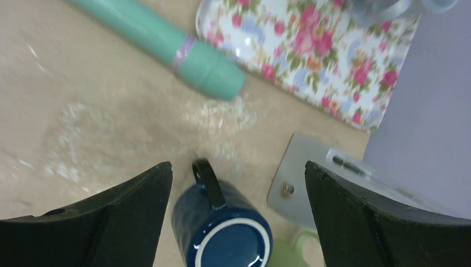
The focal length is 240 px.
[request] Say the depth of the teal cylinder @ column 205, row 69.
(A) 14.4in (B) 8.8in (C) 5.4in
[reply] B
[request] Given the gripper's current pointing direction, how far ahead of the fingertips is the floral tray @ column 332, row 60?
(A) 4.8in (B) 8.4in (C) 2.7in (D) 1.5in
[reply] B
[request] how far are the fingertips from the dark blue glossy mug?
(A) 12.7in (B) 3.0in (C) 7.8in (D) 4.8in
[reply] B
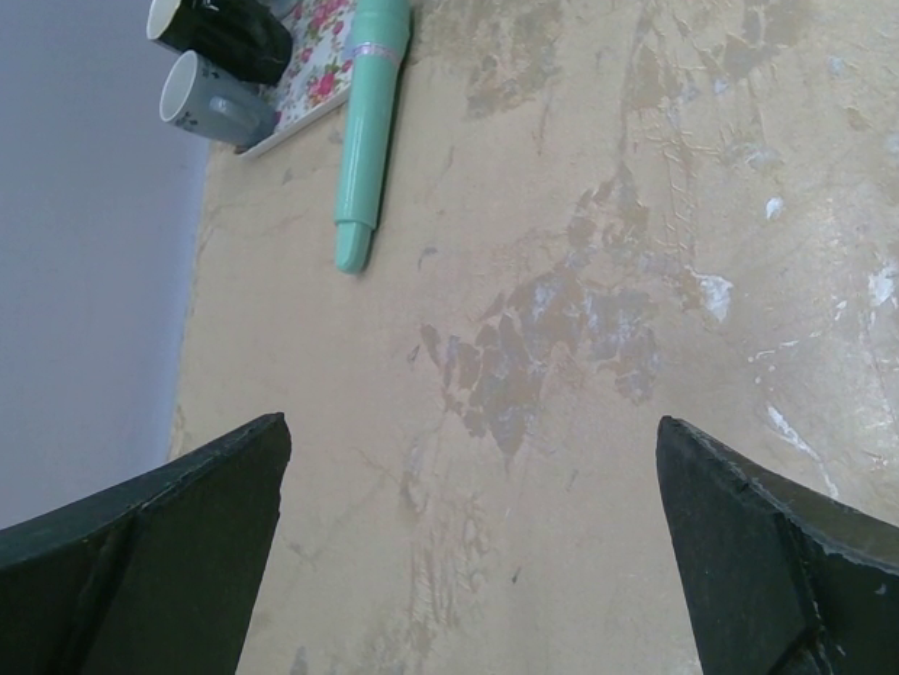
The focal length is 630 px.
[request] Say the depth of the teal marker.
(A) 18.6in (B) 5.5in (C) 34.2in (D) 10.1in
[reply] A
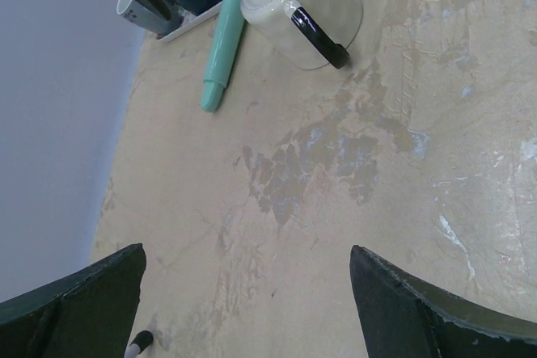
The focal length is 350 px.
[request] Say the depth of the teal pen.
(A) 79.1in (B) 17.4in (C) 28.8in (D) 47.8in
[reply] B
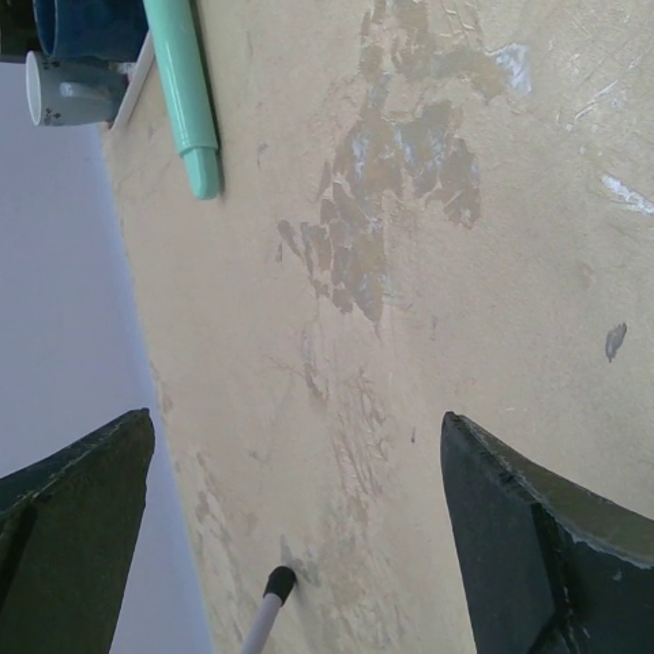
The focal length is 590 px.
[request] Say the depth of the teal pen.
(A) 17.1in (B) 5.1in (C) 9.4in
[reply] A
